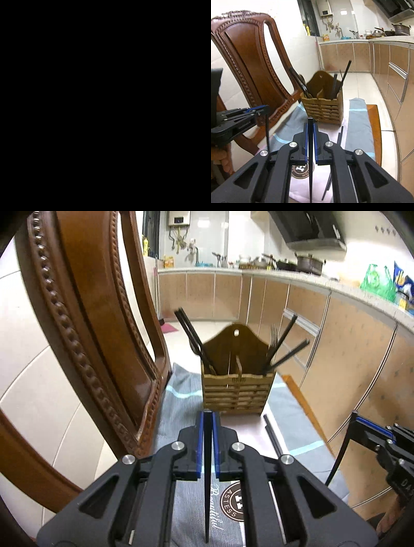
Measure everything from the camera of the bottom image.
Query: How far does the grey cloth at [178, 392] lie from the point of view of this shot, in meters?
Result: 0.422 meters.
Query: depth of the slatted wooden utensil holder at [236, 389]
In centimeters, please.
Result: 30.1 centimeters.
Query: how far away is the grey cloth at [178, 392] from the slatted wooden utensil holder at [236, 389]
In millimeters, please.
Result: 181 millimeters.
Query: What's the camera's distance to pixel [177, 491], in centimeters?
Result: 21.8 centimeters.
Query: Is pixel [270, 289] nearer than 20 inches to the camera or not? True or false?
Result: False.
